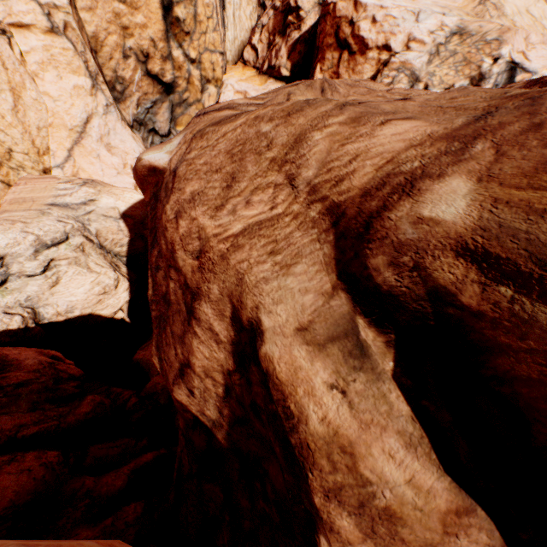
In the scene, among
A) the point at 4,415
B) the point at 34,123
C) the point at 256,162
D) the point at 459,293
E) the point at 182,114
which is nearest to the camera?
the point at 459,293

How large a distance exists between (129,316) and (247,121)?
16.3m

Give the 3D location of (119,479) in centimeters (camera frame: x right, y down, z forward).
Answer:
(-464, 619, 823)

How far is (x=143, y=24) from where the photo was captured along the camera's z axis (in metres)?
19.1

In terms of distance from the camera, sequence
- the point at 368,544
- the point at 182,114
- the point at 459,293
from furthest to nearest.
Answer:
the point at 182,114 > the point at 368,544 > the point at 459,293

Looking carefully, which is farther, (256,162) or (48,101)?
(48,101)

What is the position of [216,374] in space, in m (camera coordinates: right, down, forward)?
(-1.14, 2.04, 5.51)

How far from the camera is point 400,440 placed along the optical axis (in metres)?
3.36

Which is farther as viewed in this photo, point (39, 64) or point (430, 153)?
point (39, 64)

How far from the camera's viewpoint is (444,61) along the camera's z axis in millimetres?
18656

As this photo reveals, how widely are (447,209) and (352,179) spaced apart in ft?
4.77

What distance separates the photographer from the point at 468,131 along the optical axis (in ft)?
14.4

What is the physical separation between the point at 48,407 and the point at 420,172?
1191cm

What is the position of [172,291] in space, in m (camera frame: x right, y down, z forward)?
(-2.31, 0.40, 6.25)

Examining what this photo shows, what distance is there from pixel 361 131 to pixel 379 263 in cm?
261

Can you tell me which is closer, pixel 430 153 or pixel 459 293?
pixel 459 293

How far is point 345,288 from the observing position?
406cm

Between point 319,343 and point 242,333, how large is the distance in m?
1.52

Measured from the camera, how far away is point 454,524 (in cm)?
311

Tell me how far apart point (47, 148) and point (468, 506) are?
72.0 ft

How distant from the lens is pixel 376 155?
4.42 m

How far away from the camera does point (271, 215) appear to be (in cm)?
492

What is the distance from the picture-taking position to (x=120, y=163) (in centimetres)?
1772
